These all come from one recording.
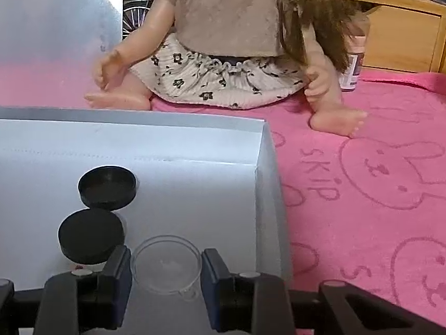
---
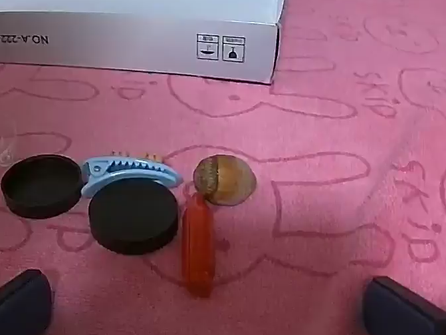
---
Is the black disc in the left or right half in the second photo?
left
